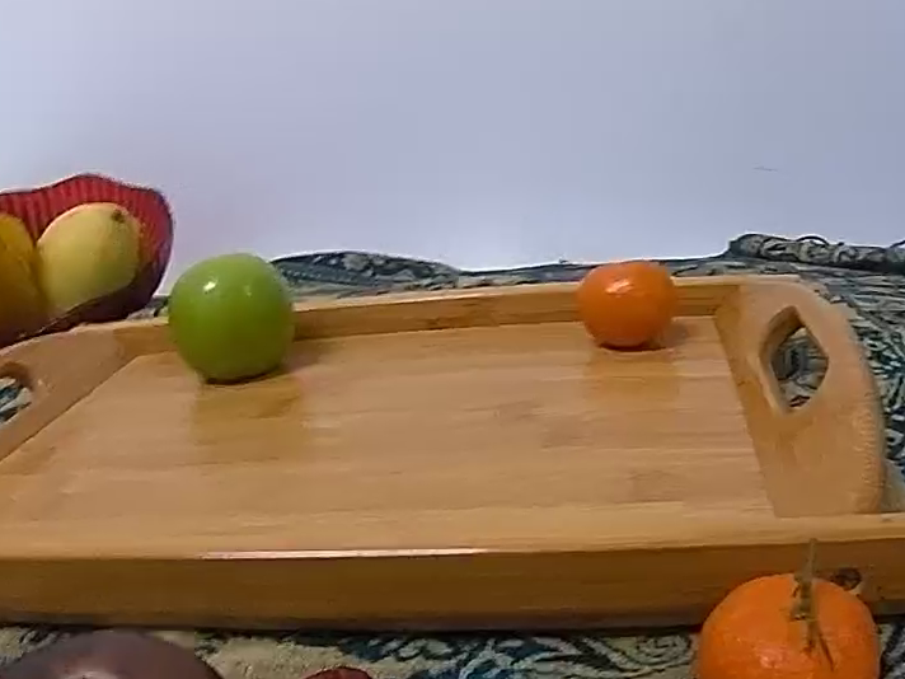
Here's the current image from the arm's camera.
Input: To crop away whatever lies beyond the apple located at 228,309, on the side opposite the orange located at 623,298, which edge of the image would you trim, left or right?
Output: left
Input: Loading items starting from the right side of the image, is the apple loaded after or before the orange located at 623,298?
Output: after
